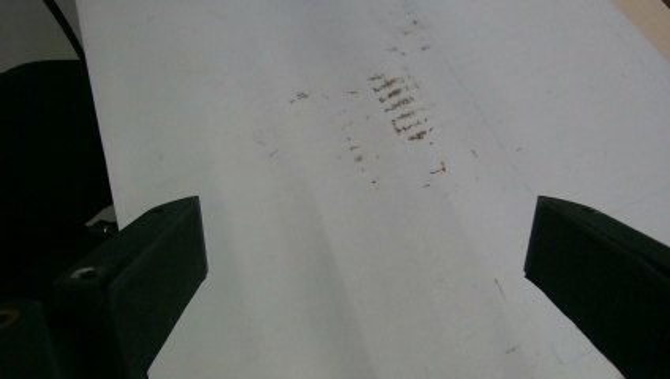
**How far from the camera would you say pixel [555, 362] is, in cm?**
22.6

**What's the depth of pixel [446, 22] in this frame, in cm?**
32.9

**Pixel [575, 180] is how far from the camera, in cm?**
27.5

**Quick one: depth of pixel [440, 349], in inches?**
8.9

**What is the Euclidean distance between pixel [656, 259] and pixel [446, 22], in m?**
0.321

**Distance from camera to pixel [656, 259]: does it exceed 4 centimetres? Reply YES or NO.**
YES

